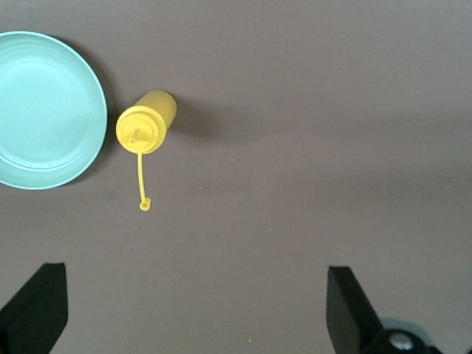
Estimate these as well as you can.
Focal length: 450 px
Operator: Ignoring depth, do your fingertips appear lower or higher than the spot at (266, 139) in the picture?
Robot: lower
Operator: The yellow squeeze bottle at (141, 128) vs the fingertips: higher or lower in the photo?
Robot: higher
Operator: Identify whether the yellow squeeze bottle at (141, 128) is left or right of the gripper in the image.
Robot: left
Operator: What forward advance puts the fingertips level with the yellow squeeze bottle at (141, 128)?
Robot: 25.6 centimeters
